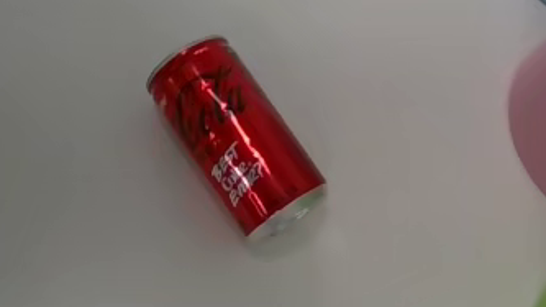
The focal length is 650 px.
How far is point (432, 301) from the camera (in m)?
0.38
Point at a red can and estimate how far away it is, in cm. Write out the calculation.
Pixel: (241, 145)
Opposite edges: (177, 53), (293, 220)
Apparent size = sqrt((293 - 177)^2 + (220 - 53)^2) = 203 px
True size ≈ 10.5 cm
Depth = focal length * true size / apparent size = 650 * 10.5 / 203 = 33.6 cm
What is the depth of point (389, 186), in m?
0.40
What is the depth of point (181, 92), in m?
0.33
